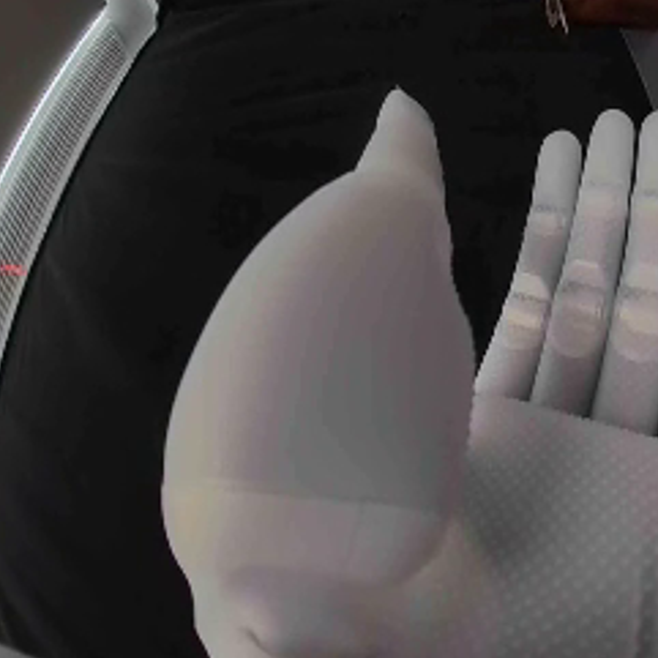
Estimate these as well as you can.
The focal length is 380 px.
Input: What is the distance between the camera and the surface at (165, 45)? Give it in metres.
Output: About 1.457 m from the camera.
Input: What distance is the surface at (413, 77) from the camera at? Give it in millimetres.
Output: 806 mm, roughly.
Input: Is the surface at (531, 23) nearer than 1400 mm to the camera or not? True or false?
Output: True
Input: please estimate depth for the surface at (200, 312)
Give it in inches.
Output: Its depth is about 33.7 in.
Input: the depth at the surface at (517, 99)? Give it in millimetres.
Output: Maybe 674 mm.
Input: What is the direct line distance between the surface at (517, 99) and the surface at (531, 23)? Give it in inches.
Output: Roughly 9.8 in.
